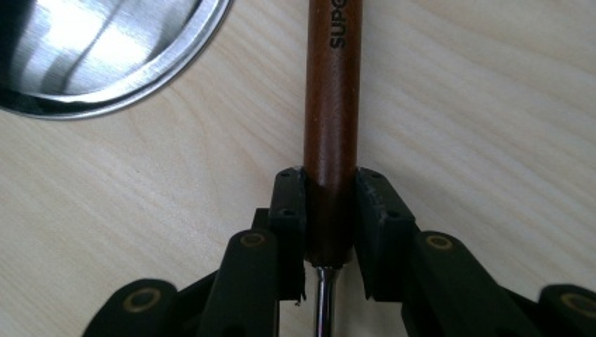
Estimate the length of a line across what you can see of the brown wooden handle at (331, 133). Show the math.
Real size ≈ 1.5 cm
Edges: (306, 132), (356, 134)
Size in the image = √((356 - 306)² + (134 - 132)²) = 50 px
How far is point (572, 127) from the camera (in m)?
0.111
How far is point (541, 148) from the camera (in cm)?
11.2
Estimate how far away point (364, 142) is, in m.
0.118
